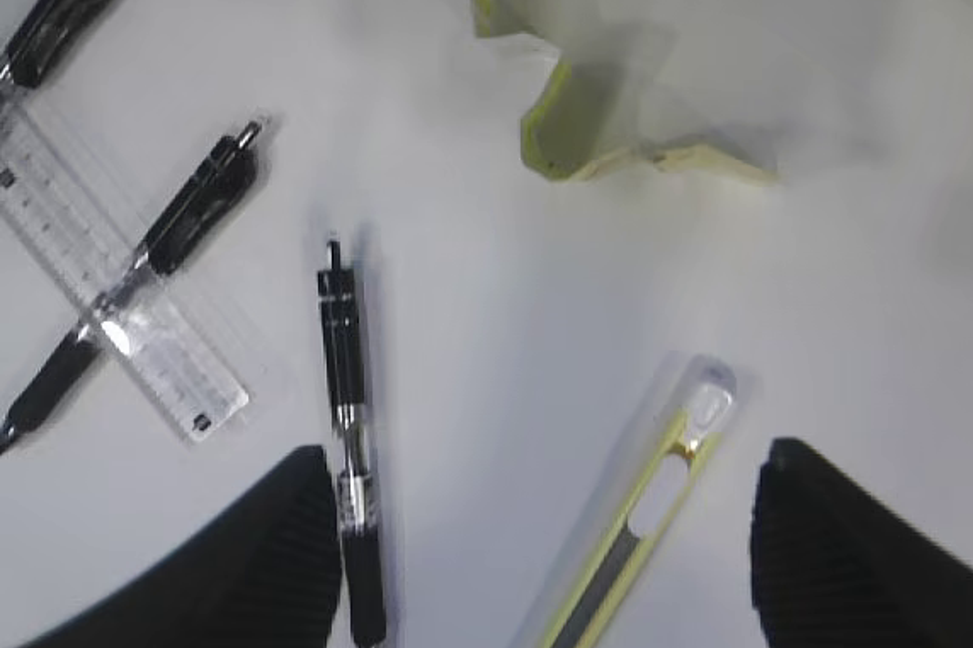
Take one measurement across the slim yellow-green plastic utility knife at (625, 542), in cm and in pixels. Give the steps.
True size ≈ 1.6 cm
Edges: (604, 531), (649, 556)
Size in pixels = √((649 - 604)² + (556 - 531)²) = 51 px
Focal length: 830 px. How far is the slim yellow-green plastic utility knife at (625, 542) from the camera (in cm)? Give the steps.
Distance from the camera = focal length · true size / size in pixels = 830 · 1.6 / 51 = 26.0 cm
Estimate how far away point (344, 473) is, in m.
0.268
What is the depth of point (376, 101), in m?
0.262
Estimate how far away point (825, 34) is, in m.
0.242
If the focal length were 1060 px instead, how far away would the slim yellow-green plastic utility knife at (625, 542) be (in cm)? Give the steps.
Distance from the camera = focal length · true size / size in pixels = 1060 · 1.6 / 51 = 33.3 cm
